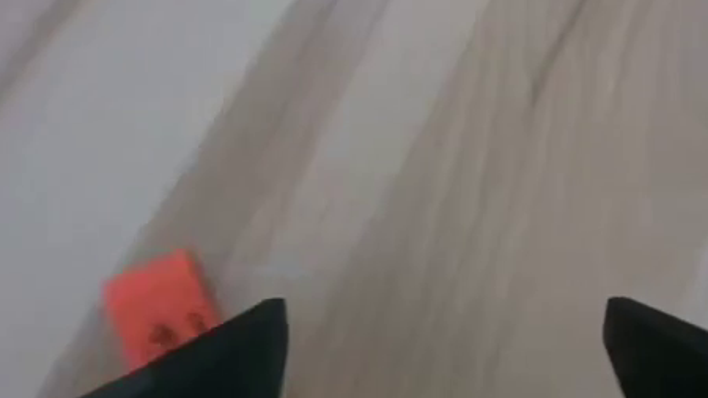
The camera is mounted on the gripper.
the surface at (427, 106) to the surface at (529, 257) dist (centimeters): 5.2
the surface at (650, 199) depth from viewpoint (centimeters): 15.1
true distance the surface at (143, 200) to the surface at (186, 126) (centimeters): 2.1
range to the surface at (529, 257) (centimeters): 14.1
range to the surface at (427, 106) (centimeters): 14.5
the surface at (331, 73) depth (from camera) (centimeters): 14.2
